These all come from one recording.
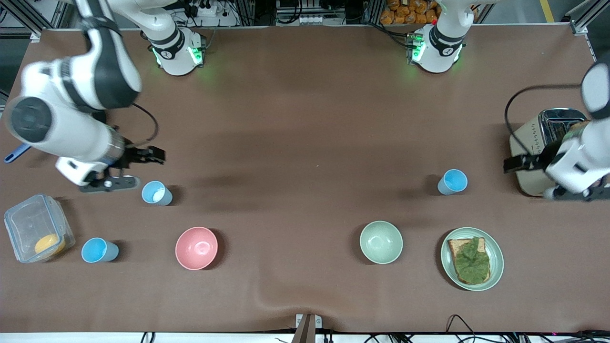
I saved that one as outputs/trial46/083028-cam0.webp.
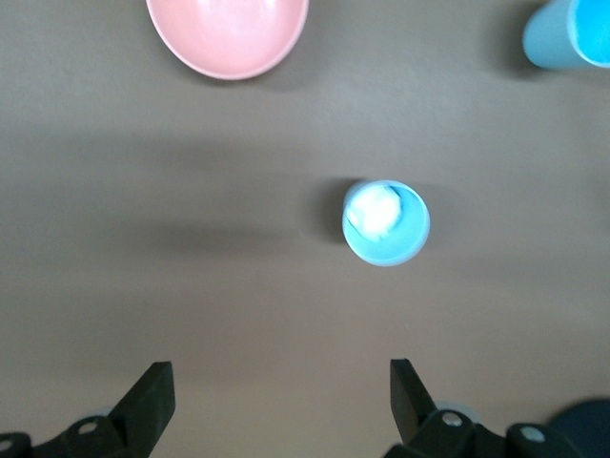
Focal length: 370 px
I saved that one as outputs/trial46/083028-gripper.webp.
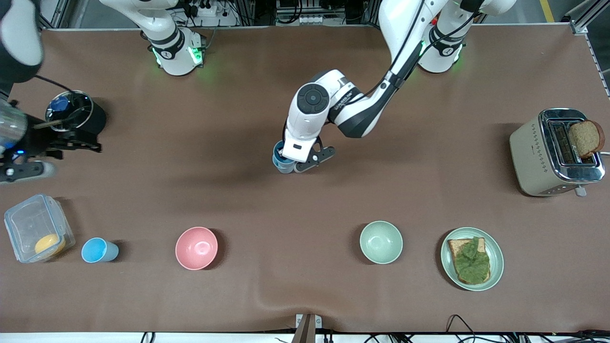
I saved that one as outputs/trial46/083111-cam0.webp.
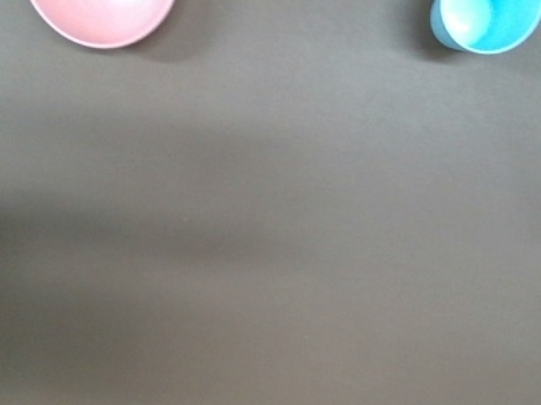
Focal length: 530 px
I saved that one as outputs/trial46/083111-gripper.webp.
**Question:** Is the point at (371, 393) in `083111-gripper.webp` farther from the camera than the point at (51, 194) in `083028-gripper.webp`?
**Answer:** Yes.

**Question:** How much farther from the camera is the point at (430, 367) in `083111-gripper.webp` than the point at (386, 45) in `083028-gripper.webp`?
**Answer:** 0.191 m.

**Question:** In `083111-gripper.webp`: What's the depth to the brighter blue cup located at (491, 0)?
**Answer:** 0.469 m.

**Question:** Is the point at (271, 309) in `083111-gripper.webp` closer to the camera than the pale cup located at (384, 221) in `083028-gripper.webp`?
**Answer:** No.

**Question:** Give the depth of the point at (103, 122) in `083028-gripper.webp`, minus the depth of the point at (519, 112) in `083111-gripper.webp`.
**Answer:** -0.120 m.

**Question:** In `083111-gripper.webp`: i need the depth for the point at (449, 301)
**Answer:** 0.533 m.

